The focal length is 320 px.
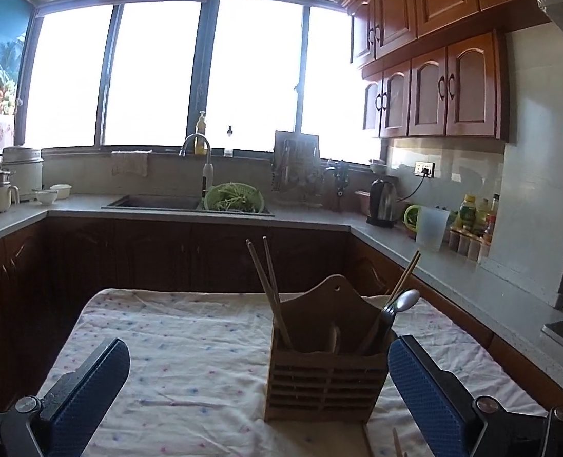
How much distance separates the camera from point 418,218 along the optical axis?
1.182m

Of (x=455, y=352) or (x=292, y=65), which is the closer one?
(x=455, y=352)

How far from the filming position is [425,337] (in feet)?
1.944

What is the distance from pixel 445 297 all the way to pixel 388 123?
1.181 meters

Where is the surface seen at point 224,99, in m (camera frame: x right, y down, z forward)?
(-0.362, -0.848, 1.934)

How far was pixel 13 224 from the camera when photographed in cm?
89.9

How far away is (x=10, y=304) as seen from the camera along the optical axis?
0.863 m

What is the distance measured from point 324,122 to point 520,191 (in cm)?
147.9

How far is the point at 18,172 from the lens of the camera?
4.002 feet

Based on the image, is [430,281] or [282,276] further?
[282,276]

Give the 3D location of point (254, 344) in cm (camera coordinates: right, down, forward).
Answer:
(-4.6, 20.2, 52.4)

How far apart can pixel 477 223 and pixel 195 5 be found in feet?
7.112

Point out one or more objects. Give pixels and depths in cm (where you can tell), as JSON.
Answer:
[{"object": "sink", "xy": [153, 202]}, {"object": "kettle", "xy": [382, 203], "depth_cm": 152.8}, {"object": "metal spoon", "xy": [400, 303], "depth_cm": 35.6}, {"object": "dotted tablecloth", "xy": [169, 373], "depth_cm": 41.4}, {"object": "slatted wooden utensil holder", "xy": [325, 373], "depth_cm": 33.7}]

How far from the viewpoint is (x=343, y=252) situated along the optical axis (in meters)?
1.490

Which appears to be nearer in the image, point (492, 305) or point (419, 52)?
point (492, 305)

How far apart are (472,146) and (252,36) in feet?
5.068

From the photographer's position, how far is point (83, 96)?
1.726 meters

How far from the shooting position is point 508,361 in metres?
0.520
